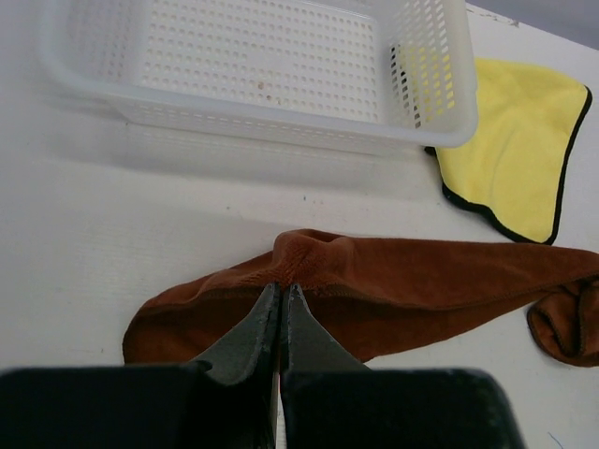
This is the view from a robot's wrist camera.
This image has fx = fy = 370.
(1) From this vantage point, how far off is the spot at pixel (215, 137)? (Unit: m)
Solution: The spot at pixel (215, 137) sits about 0.363 meters away.
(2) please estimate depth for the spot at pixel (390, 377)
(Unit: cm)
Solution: 3.3 centimeters.
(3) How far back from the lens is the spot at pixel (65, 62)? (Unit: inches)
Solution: It's 9.5 inches away.
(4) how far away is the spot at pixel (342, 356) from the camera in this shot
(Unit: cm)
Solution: It's roughly 7.7 centimeters from the lens.
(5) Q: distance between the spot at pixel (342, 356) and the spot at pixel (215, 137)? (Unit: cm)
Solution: About 32.4 centimeters apart.
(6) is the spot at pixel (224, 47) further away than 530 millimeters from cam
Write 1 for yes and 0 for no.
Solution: 0
